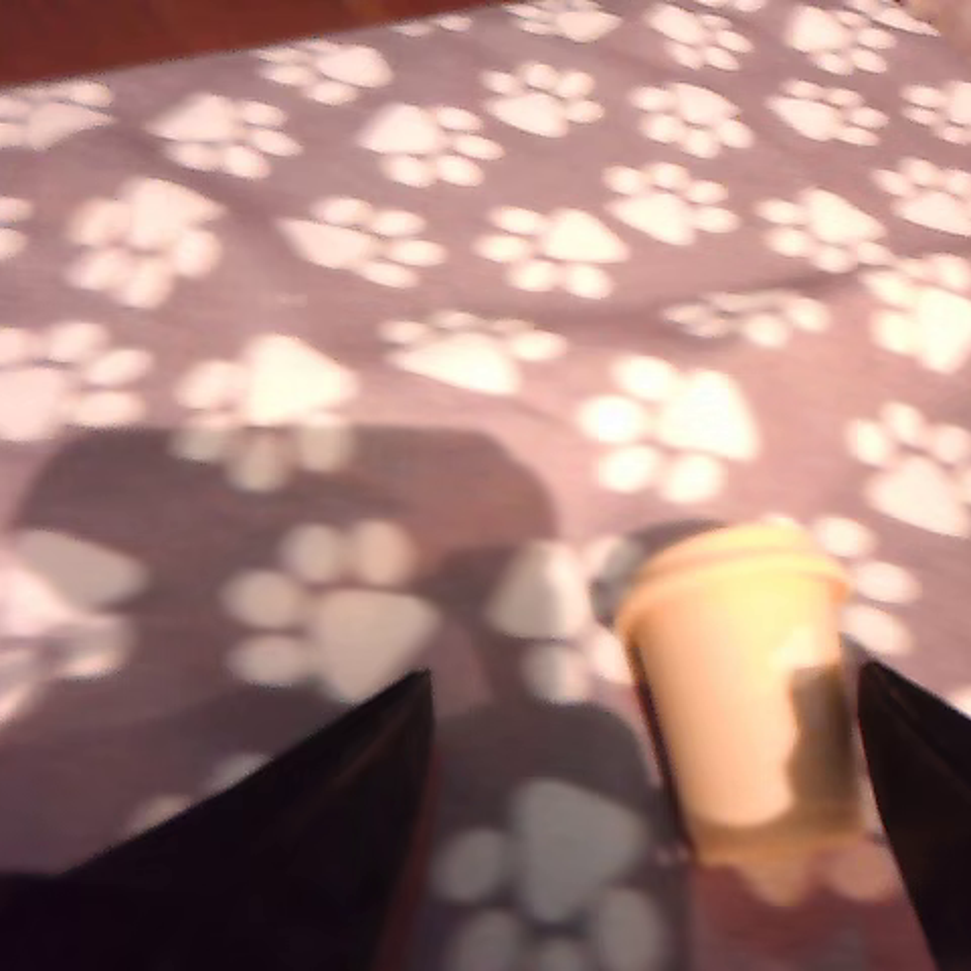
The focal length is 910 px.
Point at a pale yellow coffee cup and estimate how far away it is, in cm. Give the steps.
Position in the image: (727, 618)
Opposite edges: (719, 531), (773, 854)
Size in pixels = sqrt((773 - 719)^2 + (854 - 531)^2) = 327 px
Actual size ≈ 4.6 cm
Depth = focal length * actual size / size in pixels = 910 * 4.6 / 327 = 12.8 cm
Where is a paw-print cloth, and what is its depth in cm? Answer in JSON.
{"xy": [363, 338], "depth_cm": 18.1}
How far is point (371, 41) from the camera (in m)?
0.257
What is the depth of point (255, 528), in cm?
15.6
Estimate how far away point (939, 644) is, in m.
0.164
